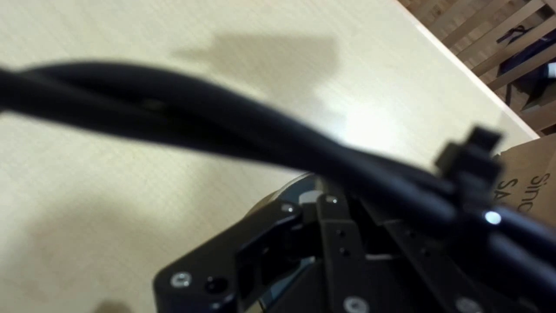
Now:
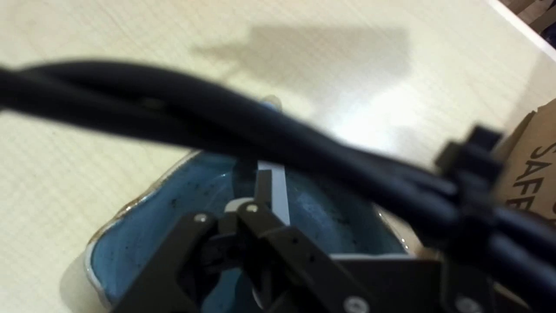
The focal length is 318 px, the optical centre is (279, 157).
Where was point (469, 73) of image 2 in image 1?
[455, 125]
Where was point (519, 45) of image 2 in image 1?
[488, 106]
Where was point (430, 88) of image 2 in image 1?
[430, 136]
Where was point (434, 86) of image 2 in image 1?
[432, 134]
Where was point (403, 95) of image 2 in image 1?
[412, 141]
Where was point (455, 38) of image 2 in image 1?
[446, 100]
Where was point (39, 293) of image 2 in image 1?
hidden
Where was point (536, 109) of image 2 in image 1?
[499, 152]
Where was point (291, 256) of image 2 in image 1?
on the gripper
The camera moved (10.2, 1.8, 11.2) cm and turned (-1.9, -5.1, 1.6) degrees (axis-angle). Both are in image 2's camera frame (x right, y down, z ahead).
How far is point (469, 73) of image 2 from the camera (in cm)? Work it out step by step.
Same point in image 1: (455, 125)
Lens distortion: small
Corrected for the turn = (455, 125) rotated by (1.9, 5.1, -1.6) degrees = (494, 107)
Shift in y = 107 - 73 = 34 px
Pixels from centre = 107 - 157 = -50 px
Depth = (focal length * move down - pixels from centre * move ahead) / shift = (318 * 1.8 - (-50) * 11.2) / 34 = (572.4 - (-560)) / 34 = 1132.4 / 34 = 33.3 cm
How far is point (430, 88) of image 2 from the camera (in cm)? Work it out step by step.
Same point in image 1: (430, 136)
Lens distortion: small
Corrected for the turn = (430, 136) rotated by (1.9, 5.1, -1.6) degrees = (466, 119)
Shift in x = 466 - 430 = 36 px
Pixels from centre = 466 - 279 = 187 px
Depth = (focal length * move right - pixels from centre * move ahead) / shift = (318 * 10.2 - 187 * 11.2) / 36 = (3243.6 - 2094.4) / 36 = 1149.2 / 36 = 31.9 cm
